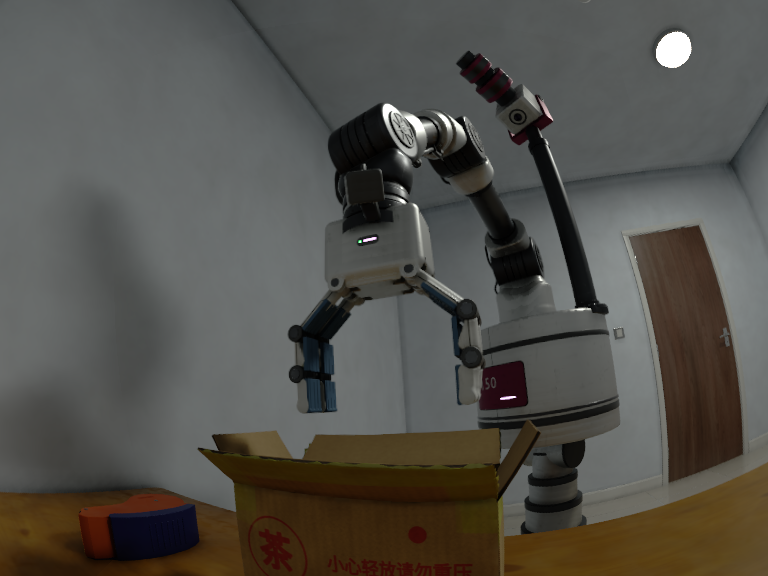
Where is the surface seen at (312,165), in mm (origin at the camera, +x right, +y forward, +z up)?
(-379, 1714, 649)

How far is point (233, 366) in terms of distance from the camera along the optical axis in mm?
964

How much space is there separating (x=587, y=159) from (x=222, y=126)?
2.59 m

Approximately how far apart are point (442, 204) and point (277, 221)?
1.93 m

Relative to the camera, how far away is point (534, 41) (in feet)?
4.50

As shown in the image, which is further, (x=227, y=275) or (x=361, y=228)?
(x=227, y=275)

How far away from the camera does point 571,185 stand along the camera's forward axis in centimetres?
258.1

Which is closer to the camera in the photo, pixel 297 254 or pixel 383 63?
pixel 297 254

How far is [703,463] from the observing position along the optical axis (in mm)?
1550

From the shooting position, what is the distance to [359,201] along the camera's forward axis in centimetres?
21.7

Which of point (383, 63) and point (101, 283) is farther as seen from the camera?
point (383, 63)

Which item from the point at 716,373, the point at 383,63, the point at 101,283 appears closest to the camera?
the point at 101,283

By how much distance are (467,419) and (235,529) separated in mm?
2191

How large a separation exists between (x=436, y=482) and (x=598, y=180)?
316.4cm

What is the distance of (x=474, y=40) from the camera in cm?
140.7

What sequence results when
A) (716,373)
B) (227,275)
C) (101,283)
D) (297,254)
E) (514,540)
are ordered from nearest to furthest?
(514,540), (101,283), (227,275), (297,254), (716,373)

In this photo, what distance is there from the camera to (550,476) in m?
0.62

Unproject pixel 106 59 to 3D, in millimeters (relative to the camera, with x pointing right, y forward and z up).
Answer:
(-740, 554, 610)

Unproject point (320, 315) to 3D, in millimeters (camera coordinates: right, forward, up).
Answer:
(-52, 277, -23)

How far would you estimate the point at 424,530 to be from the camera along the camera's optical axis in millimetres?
172

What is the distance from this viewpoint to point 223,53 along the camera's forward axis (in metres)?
1.04

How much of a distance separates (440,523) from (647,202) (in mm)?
3204

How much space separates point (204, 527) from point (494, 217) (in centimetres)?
80.4
